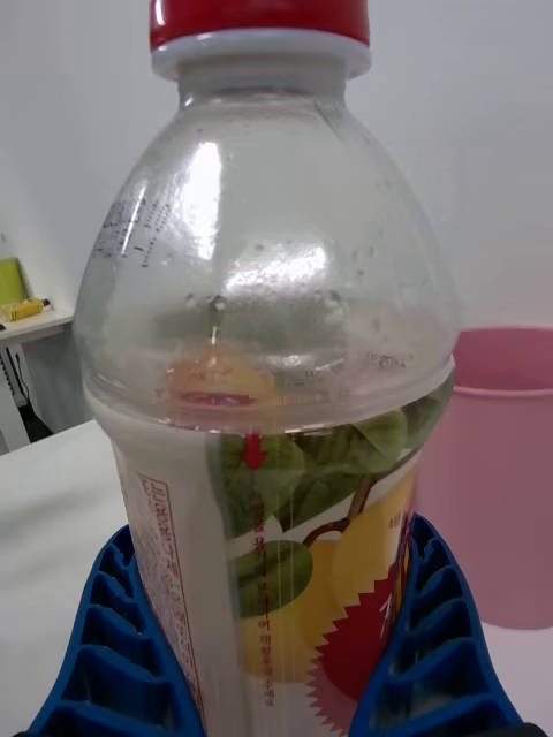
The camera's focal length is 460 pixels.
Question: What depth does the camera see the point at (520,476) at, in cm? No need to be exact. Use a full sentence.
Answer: The point at (520,476) lies at roughly 33 centimeters from the camera.

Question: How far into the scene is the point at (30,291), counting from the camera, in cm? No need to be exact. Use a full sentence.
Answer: The camera sees the point at (30,291) at a depth of 206 centimeters.

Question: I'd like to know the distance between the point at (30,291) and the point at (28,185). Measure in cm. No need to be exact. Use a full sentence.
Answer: The actual distance between the point at (30,291) and the point at (28,185) is close to 62 centimeters.

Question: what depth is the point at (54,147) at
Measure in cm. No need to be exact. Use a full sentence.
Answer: From the viewpoint of this photo, the point at (54,147) is 126 centimeters away.

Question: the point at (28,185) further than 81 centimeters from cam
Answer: Yes

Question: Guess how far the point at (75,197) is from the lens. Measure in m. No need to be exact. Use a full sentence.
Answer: The estimated depth of the point at (75,197) from the camera is 1.26 meters.

